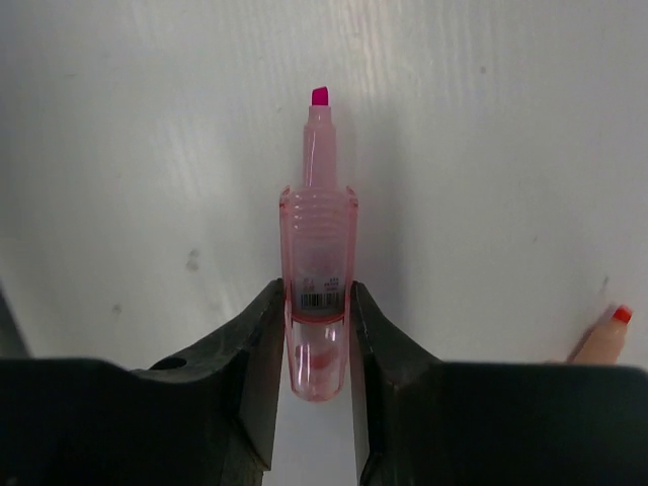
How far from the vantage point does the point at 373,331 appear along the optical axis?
0.313 feet

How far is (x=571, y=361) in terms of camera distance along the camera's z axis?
158mm

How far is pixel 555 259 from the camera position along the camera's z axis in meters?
0.147

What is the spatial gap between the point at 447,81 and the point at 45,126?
0.463ft

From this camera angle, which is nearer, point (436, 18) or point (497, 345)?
point (436, 18)

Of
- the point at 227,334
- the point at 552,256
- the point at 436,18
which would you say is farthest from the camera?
the point at 552,256

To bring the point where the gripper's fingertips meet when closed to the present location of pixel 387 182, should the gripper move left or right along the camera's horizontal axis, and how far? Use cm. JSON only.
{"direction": "right", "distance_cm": 2.5}

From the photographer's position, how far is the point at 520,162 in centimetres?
13.8

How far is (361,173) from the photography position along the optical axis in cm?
13.9

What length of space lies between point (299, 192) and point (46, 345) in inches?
5.06

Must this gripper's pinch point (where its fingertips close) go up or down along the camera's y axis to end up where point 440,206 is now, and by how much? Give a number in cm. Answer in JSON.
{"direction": "up", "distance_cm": 3.1}

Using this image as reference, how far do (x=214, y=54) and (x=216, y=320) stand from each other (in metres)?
0.098

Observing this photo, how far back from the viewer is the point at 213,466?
65 millimetres

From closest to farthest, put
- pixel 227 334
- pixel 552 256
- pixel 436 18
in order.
pixel 227 334
pixel 436 18
pixel 552 256

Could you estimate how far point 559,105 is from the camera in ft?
0.435

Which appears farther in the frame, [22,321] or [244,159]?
[22,321]

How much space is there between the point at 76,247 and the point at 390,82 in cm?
13.2

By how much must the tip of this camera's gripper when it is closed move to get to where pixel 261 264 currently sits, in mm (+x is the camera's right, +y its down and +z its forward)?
(-21, -10, 2)

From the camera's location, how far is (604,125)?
0.134m

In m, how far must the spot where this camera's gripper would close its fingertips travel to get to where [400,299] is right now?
0.032

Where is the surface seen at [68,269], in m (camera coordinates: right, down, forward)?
(-0.104, 0.012, 0.154)

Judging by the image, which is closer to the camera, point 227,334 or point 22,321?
point 227,334

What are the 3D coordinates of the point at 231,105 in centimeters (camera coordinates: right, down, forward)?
(-3.5, -4.6, 13.6)

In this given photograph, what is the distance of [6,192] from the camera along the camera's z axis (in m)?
0.147

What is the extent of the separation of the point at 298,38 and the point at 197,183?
0.061 meters

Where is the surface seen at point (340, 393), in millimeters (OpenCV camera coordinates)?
(3, 64, 165)

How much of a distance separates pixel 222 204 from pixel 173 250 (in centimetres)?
2.7
